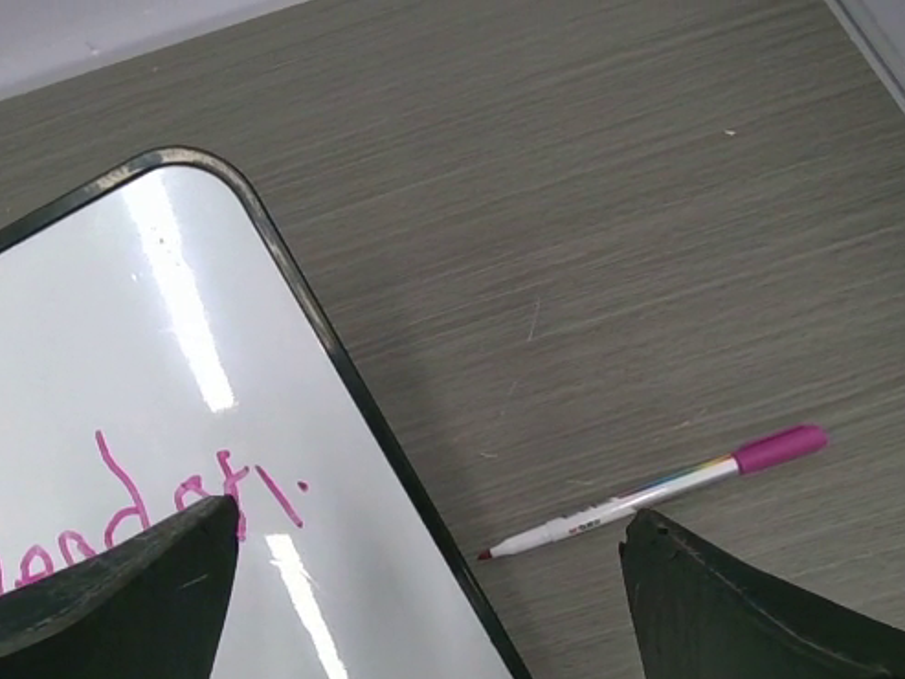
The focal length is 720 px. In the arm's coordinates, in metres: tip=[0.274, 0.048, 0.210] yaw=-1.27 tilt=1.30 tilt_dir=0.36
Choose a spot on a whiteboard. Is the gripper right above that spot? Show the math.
Whiteboard: at (129, 355)
Where the gripper would land: (489, 611)
Offset right in the picture ≈ -0.099 m
Offset up in the picture ≈ 0.065 m
Picture right, in the arm's axes = (cos(yaw), sin(yaw)) = (cos(-1.27), sin(-1.27)) = (0.296, -0.955)
Picture up, in the arm's axes = (-sin(yaw), cos(yaw)) = (0.955, 0.296)
Move = offset right × picture right + offset up × picture up = -0.099 × (0.296, -0.955) + 0.065 × (0.955, 0.296) = (0.033, 0.114) m
Target = tip + move = (0.274, 0.048) + (0.033, 0.114) = (0.307, 0.162) m
Length of the move = √(0.033² + 0.114²) = 0.119 m
Lined up (within 0.02 m)? 0.119 ≥ 0.02, so no
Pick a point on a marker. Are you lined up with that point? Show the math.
Marker: at (797, 441)
Where the gripper would land: (489, 611)
Offset right in the picture ≈ 0.133 m
Offset up in the picture ≈ 0.090 m
Picture right, in the arm's axes = (cos(yaw), sin(yaw)) = (cos(-1.27), sin(-1.27)) = (0.296, -0.955)
Picture up, in the arm's axes = (-sin(yaw), cos(yaw)) = (0.955, 0.296)
Move = offset right × picture right + offset up × picture up = 0.133 × (0.296, -0.955) + 0.090 × (0.955, 0.296) = (0.125, -0.100) m
Target = tip + move = (0.274, 0.048) + (0.125, -0.100) = (0.399, -0.052) m
Length of the move = √(0.125² + (-0.100)²) = 0.160 m
Lined up (within 0.02 m)? 0.160 ≥ 0.02, so no
